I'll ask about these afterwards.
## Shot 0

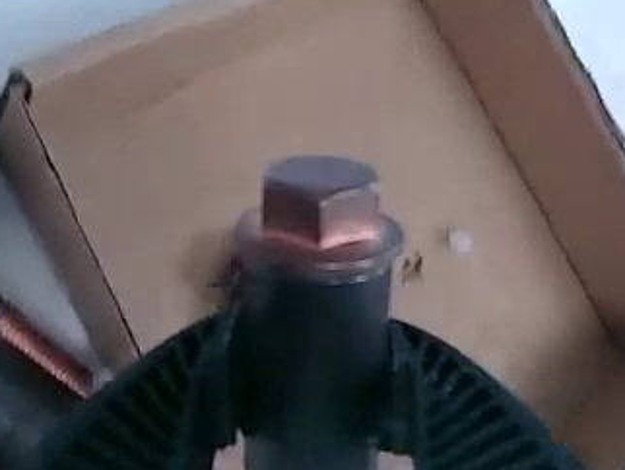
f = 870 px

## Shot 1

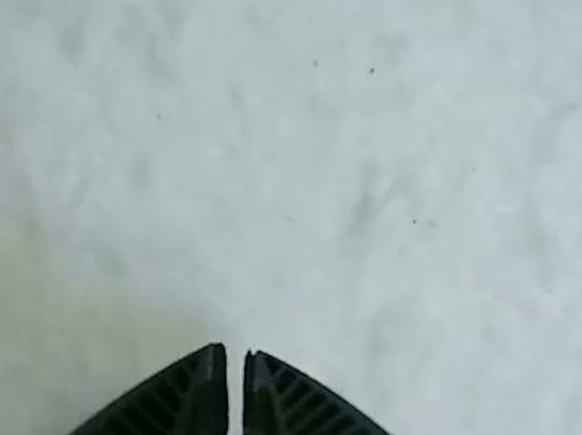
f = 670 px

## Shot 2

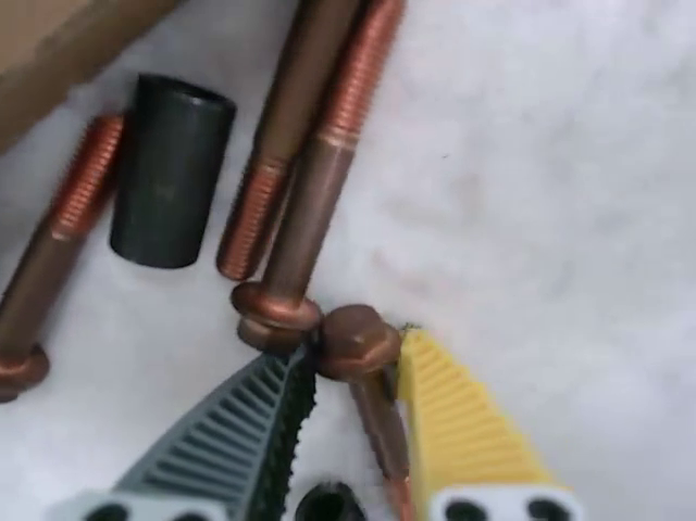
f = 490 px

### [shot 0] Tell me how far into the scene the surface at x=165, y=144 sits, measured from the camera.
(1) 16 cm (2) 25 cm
2

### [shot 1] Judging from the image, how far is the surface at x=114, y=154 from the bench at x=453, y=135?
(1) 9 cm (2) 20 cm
1

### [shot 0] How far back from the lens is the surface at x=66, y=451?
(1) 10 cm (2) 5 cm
1

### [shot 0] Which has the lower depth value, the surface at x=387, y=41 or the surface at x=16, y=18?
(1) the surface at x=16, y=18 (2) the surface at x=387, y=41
1

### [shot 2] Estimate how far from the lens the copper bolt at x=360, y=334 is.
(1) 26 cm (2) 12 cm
2

